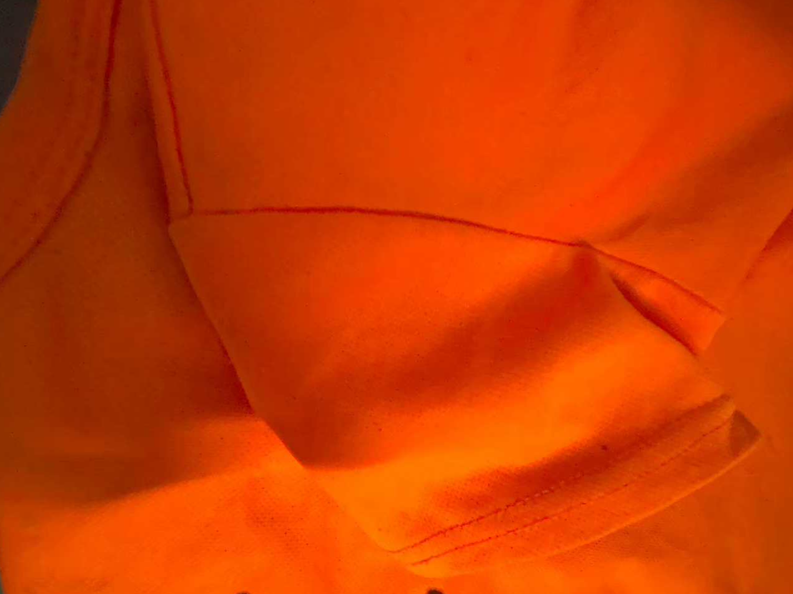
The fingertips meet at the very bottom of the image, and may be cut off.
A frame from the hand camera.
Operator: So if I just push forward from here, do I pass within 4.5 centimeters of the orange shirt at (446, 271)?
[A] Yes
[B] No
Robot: B
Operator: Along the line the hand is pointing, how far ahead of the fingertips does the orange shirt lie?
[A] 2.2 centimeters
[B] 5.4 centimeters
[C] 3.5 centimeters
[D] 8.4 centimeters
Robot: B
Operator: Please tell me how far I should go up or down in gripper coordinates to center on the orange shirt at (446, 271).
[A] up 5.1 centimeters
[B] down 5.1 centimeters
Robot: A
